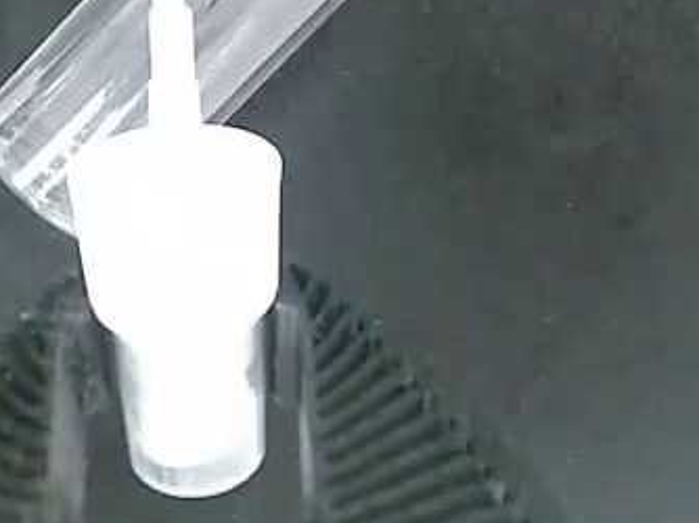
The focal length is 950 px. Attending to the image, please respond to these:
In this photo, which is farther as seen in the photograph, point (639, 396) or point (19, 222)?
point (639, 396)

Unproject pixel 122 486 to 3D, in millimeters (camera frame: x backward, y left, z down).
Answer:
(-287, 68, 67)

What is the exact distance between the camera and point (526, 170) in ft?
0.94

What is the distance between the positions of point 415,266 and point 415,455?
0.619ft

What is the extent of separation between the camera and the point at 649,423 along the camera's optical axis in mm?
359

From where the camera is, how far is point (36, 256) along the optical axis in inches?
9.55

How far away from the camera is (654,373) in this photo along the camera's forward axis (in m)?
0.35

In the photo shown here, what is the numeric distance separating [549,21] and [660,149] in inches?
2.41

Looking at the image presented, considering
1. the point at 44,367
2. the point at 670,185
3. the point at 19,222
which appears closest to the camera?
the point at 44,367

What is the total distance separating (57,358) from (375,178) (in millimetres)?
170

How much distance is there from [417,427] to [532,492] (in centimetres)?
1.3

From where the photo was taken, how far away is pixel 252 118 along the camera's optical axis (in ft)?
0.81

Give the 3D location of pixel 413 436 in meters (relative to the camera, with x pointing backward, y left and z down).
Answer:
(-0.104, -0.007, 0.018)

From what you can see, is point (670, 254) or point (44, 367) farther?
point (670, 254)

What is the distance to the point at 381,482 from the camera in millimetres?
98

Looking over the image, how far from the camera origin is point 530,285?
30.9cm

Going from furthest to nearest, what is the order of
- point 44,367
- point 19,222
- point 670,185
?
point 670,185, point 19,222, point 44,367

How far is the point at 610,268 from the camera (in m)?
0.32

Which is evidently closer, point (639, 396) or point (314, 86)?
point (314, 86)

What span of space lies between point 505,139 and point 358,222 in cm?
5.0

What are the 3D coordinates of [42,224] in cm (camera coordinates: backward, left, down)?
(-24.0, 7.9, -0.9)

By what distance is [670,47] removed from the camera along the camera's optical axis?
28.6 cm

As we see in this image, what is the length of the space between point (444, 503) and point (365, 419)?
0.01m
